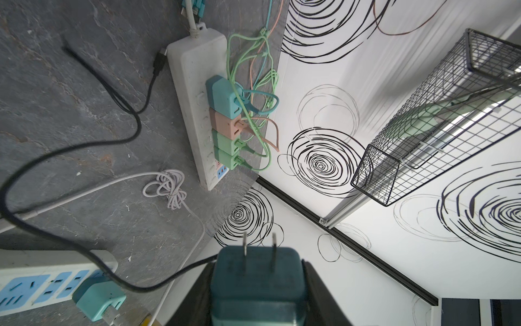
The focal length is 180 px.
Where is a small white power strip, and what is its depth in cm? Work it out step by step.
Pixel: (53, 275)
Edges: (51, 250), (51, 304)
Apparent span = 304 - 250 = 54 px
Actual span ≈ 6.2 cm
Depth = focal length · actual span / apparent span = 180 · 6.2 / 54 = 20.7 cm
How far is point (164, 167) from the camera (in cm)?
30.9
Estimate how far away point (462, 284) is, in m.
0.691
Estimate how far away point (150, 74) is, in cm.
21.2
